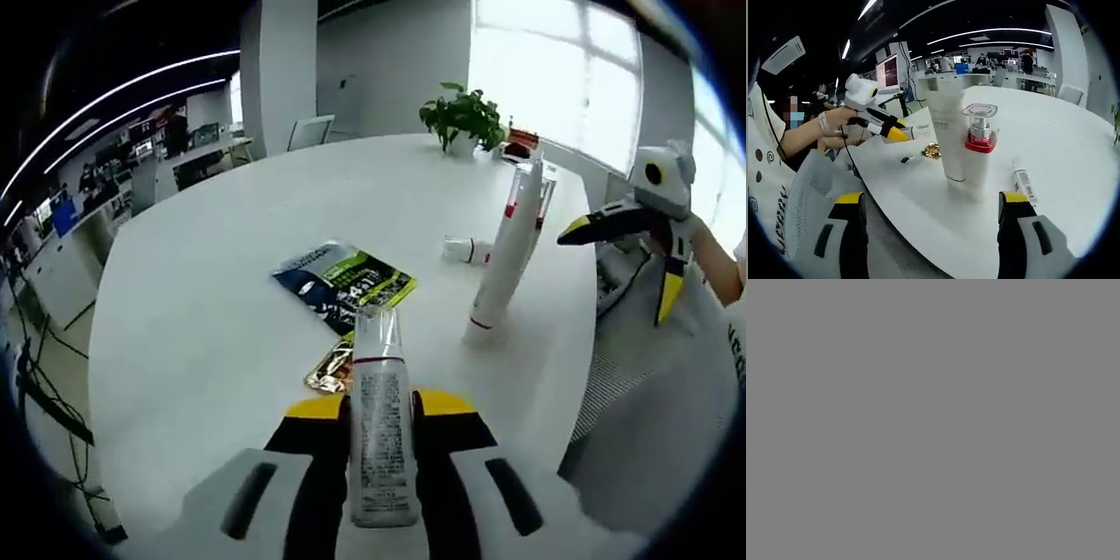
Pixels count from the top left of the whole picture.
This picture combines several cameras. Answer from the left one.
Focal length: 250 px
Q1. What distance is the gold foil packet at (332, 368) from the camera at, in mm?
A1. Looks like 212 mm.

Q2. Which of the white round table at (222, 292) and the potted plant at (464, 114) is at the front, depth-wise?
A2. It's the white round table.

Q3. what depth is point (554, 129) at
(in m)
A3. It's roughly 1.529 m from the lens.

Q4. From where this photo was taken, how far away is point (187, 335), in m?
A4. About 0.224 m.

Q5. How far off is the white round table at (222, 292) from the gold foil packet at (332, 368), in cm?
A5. They're about 19.2 cm apart.

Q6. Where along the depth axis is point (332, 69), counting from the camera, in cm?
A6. Roughly 244.2 cm.

